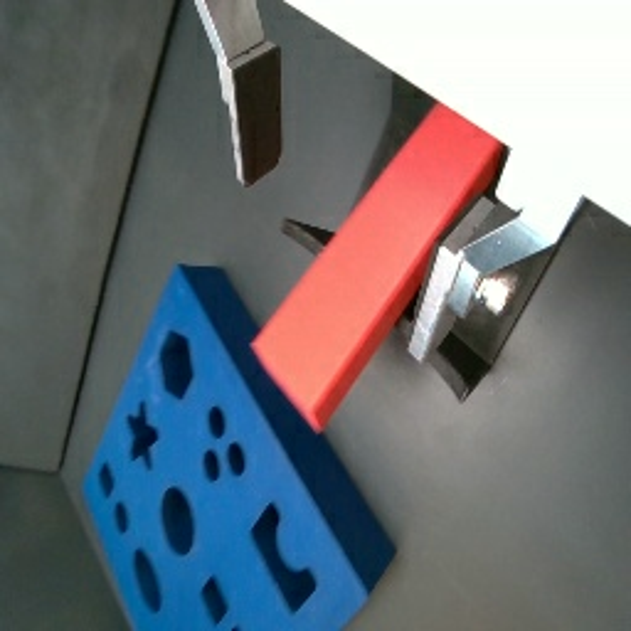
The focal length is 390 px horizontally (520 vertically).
<question>Going by depth from the camera, is the board at (218, 469) the nearer one relative to the bar at (373, 260)?
a: Yes
b: No</question>
<answer>b</answer>
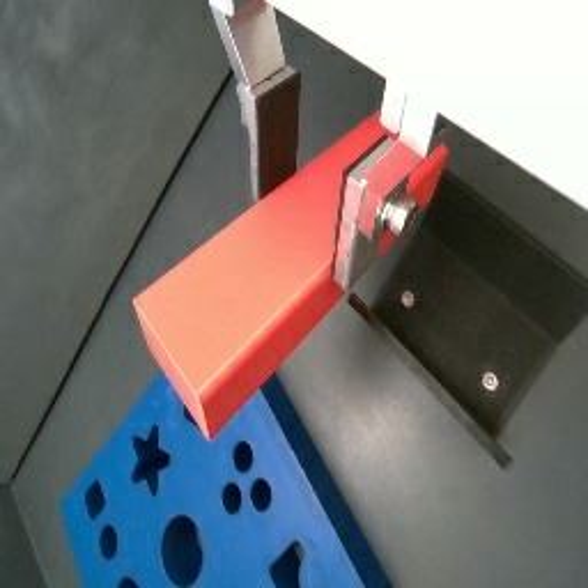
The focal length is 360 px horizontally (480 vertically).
<question>Going by depth from the camera, is the red bar at (258, 292) the nearer one relative to the point at (405, 423)?
a: No
b: Yes</question>
<answer>b</answer>
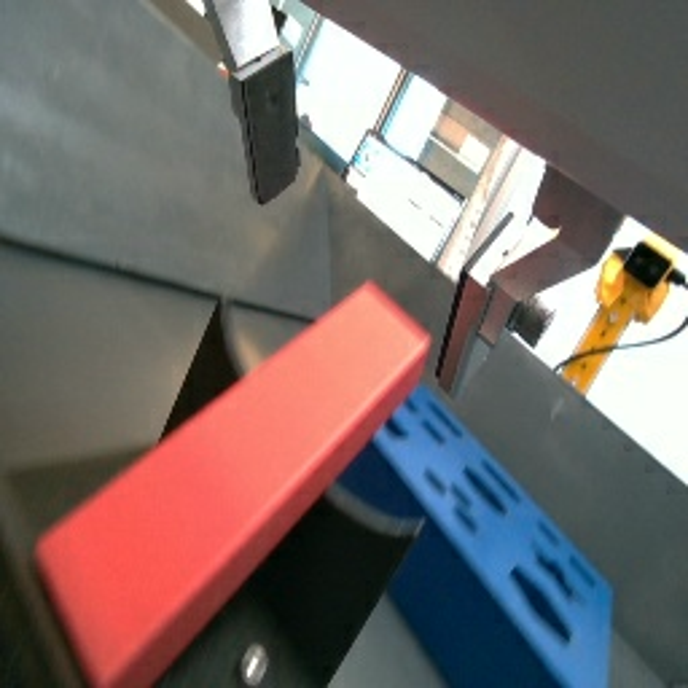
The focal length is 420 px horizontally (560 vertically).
<question>Going by depth from the camera, is the bar at (232, 498) the nearer one relative to the board at (498, 552)?
a: Yes
b: No</question>
<answer>a</answer>
